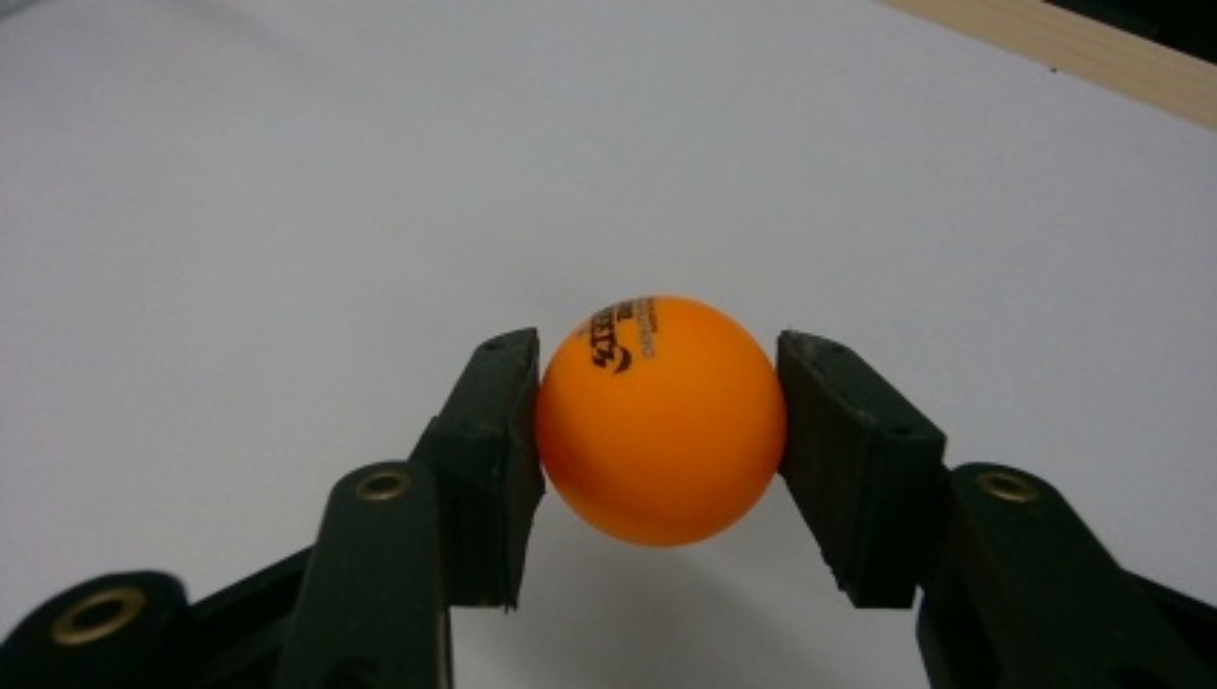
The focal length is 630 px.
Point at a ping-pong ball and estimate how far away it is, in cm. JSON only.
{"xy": [661, 409], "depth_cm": 7.7}
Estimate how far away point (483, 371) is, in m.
0.089
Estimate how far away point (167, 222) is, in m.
0.189
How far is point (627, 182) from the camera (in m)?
0.203
